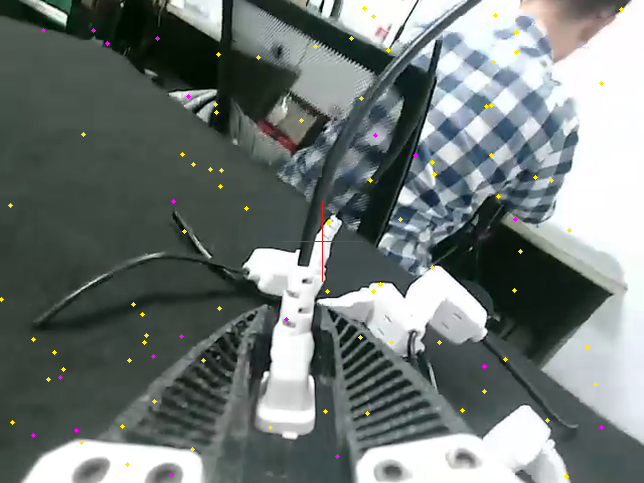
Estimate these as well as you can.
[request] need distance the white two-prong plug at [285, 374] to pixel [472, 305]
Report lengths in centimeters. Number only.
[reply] 21.2
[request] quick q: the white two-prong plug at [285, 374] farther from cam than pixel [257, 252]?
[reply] no
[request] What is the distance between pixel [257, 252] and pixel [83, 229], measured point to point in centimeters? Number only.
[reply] 9.9
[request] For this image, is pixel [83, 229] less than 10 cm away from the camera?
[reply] no
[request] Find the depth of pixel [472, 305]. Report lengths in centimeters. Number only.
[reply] 29.8
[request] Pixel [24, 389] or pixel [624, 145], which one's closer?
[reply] pixel [24, 389]
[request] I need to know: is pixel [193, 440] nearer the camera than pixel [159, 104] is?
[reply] yes
